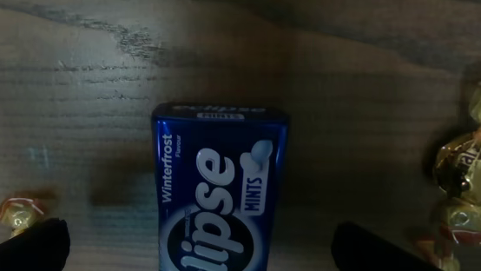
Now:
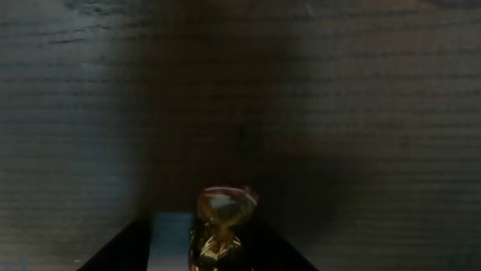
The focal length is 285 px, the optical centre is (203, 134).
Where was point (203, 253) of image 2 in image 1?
moved
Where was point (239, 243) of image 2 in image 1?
on the gripper
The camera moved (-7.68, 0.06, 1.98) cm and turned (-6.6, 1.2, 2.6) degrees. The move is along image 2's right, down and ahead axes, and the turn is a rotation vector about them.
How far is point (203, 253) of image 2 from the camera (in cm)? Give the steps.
Same point in image 1: it moved, so can't triangulate
Estimated depth ≈ 8.4 cm
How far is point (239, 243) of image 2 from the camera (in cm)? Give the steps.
Same point in image 1: it moves with the camera, so can't triangulate
Estimated depth ≈ 8.1 cm
